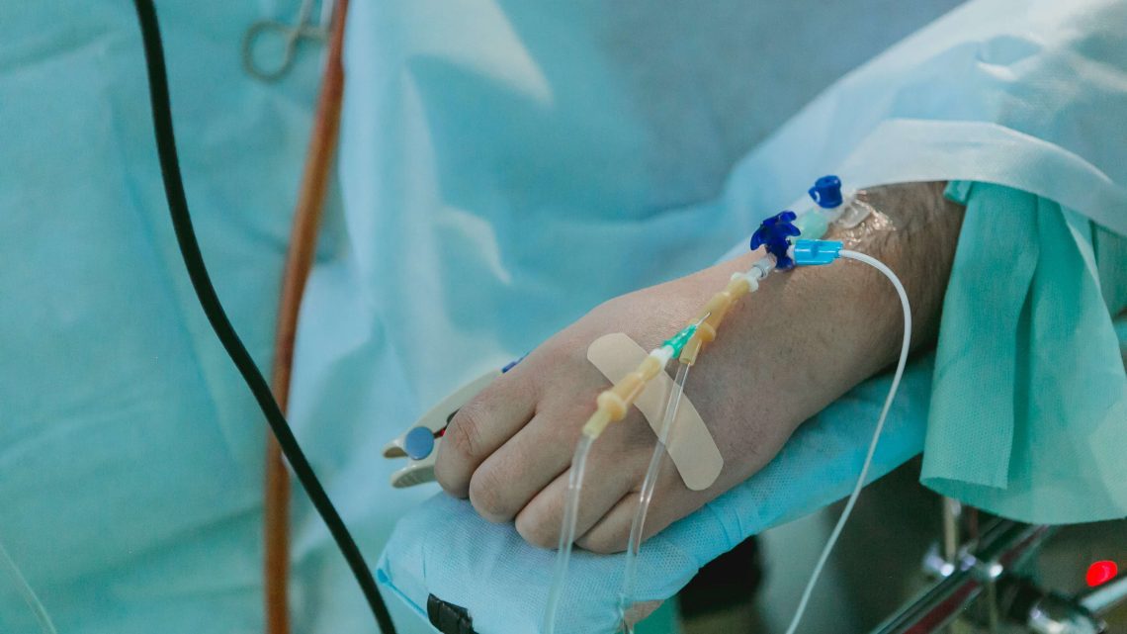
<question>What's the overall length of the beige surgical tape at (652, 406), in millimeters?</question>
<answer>68mm</answer>
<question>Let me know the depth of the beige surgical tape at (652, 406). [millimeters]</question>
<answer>490mm</answer>
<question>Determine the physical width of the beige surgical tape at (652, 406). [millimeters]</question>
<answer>17mm</answer>
